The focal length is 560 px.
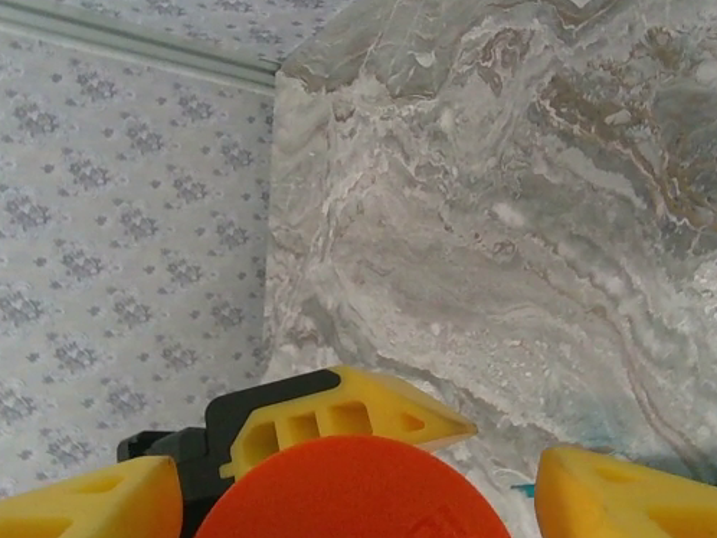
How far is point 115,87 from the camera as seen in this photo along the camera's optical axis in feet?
2.40

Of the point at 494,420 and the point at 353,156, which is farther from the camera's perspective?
the point at 353,156

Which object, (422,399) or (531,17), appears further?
(531,17)

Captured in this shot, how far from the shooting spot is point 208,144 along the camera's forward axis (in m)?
0.80

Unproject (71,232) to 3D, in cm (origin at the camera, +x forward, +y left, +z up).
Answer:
(69.8, 36.1, 4.6)

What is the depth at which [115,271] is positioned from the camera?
2.378ft

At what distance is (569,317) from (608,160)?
0.10m

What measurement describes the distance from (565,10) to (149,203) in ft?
1.87

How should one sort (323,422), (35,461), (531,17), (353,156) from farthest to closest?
(35,461) > (353,156) > (531,17) > (323,422)

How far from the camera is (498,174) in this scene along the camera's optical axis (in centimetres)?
41.1

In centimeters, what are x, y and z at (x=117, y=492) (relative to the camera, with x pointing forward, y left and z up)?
(7.6, 3.3, -3.1)

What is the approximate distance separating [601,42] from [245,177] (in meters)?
0.57

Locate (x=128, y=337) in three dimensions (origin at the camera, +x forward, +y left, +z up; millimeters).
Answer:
(729, 300, -89)

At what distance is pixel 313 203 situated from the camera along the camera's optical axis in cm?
66.3

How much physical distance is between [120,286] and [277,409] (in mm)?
644

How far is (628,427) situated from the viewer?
315mm

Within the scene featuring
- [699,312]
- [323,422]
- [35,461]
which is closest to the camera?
[323,422]

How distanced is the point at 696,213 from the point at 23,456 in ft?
2.39

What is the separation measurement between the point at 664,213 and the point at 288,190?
494 mm

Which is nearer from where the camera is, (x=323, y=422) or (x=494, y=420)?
(x=323, y=422)

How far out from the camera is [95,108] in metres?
0.72

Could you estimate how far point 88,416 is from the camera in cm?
70.0

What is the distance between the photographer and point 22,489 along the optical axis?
659 mm
